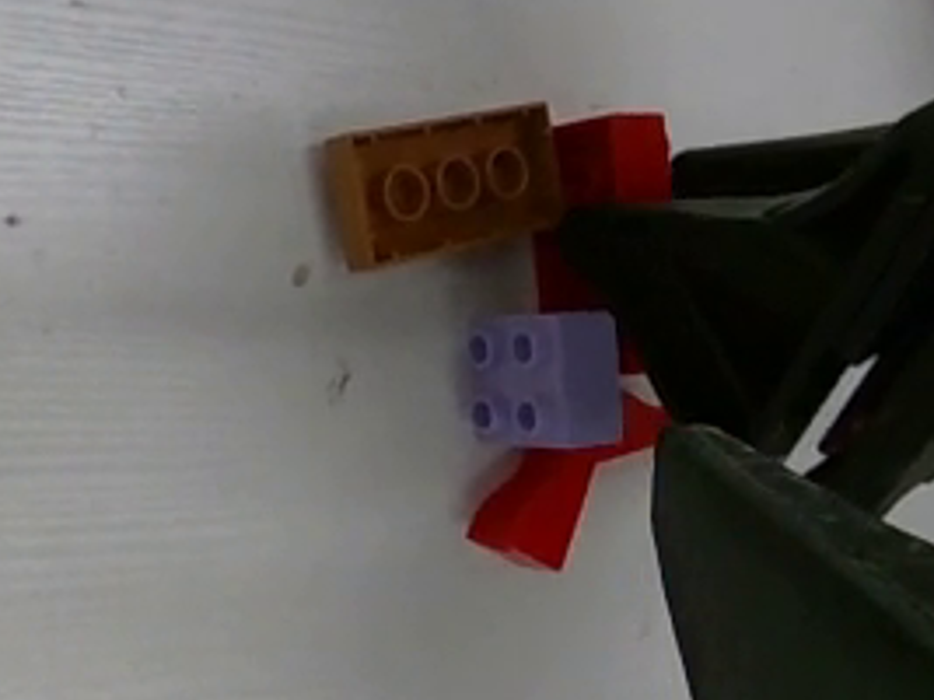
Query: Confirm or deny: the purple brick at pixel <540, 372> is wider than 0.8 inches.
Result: yep
